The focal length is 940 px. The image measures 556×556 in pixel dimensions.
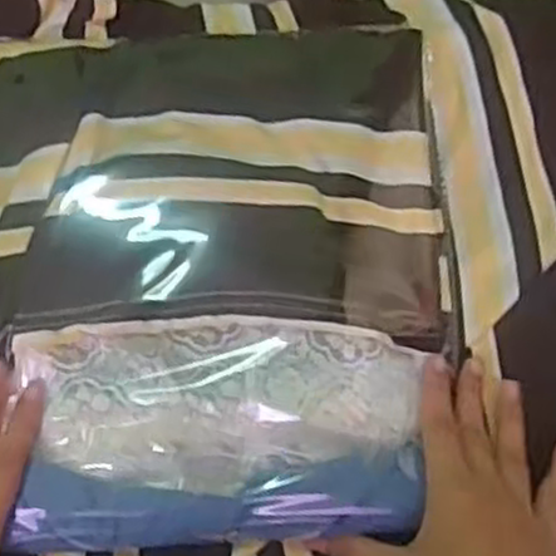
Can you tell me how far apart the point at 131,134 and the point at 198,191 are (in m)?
0.048

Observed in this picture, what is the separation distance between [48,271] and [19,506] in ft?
0.374

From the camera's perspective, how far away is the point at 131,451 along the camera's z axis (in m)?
0.461

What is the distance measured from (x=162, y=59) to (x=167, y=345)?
16.0 cm

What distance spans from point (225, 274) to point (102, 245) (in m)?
0.065

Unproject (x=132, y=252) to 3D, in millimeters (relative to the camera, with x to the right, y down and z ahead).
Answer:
(-74, -13, 473)

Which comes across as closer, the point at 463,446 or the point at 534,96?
the point at 463,446

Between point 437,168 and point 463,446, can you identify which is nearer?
point 463,446

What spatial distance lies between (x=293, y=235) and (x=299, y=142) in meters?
0.053

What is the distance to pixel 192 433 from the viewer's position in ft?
1.534

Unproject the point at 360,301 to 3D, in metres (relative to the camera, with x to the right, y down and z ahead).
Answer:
(0.043, 0.012, 0.498)

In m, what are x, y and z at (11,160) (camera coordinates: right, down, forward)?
(-0.140, -0.062, 0.485)

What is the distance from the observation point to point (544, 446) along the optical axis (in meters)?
0.488

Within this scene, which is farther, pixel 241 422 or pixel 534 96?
pixel 534 96

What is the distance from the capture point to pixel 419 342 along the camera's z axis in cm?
50.1

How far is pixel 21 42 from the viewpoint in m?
0.511

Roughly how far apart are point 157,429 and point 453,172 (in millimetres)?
217

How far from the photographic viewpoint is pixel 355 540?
463 millimetres

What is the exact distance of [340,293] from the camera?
496 millimetres

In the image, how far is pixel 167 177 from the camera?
0.488m

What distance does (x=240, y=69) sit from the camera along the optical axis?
0.522m
